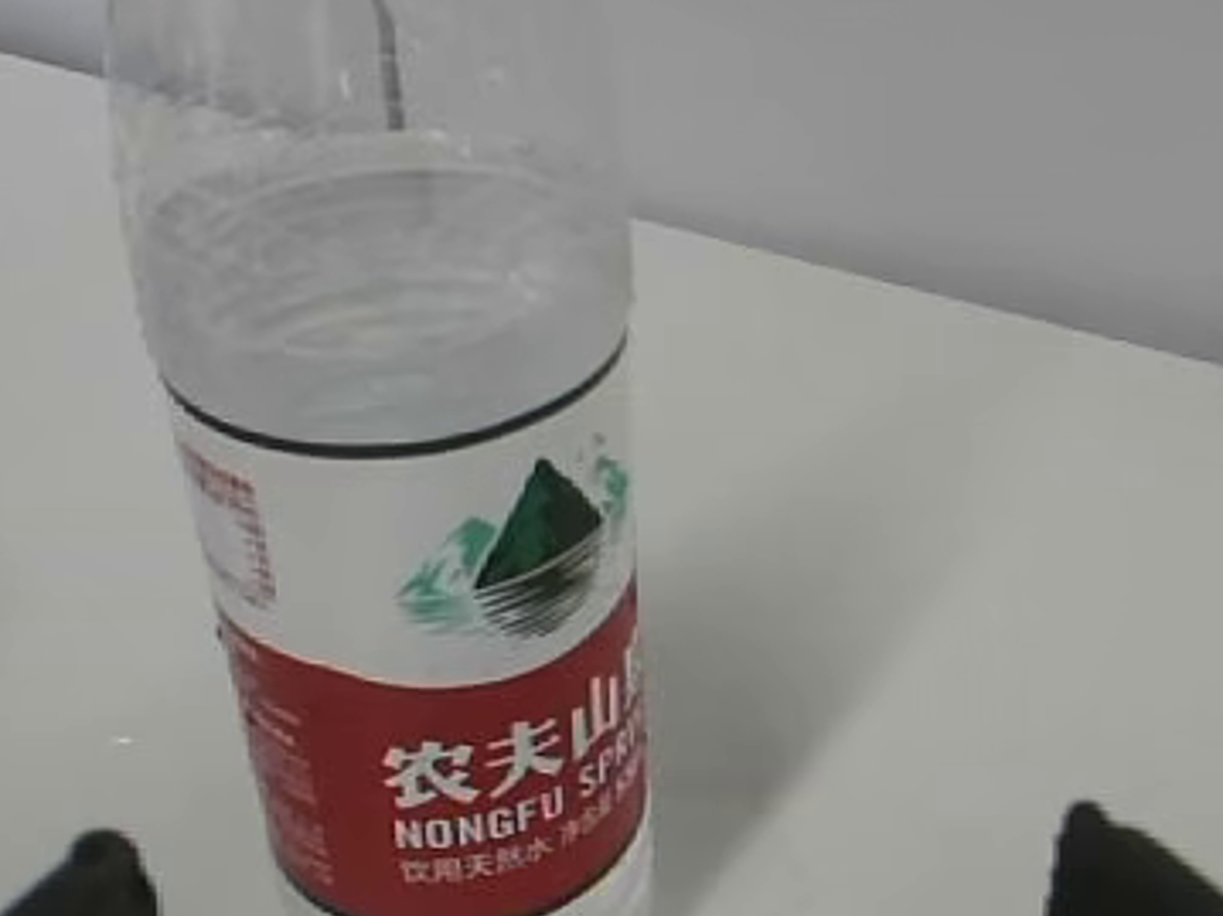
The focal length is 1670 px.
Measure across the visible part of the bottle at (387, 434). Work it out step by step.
Actual size ≈ 5.9 cm
Edges: (182, 461), (624, 404)
Apparent size = √((624 - 182)² + (461 - 404)²) = 446 px
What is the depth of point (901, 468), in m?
0.412
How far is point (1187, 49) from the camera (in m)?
0.430
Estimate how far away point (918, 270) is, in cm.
51.1
